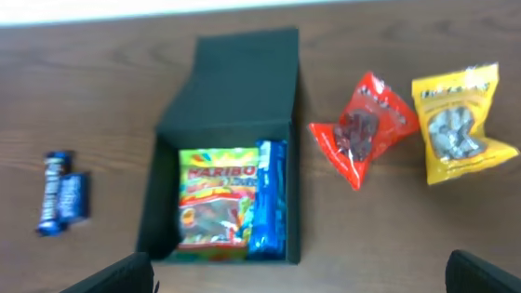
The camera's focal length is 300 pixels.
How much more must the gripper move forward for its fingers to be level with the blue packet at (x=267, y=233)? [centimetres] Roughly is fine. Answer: ~24 centimetres
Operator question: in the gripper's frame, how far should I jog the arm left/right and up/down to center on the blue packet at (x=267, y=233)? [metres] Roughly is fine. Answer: Left 0.04 metres; down 0.16 metres
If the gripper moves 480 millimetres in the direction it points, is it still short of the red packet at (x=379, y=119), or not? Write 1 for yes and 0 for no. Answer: 0
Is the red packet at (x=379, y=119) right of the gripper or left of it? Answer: Right
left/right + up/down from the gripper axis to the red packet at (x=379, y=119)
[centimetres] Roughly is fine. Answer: Right 12 centimetres; down 5 centimetres
